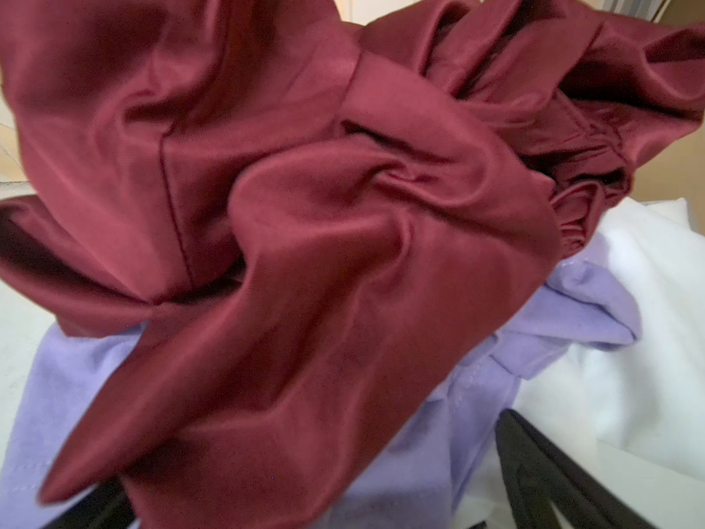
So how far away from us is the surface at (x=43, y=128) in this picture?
About 6.3 centimeters

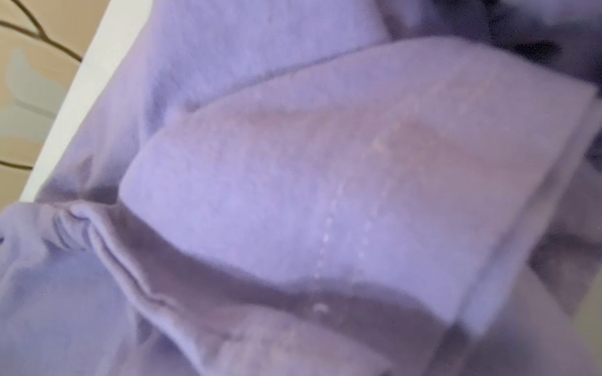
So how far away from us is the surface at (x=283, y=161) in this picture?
About 7.0 centimeters

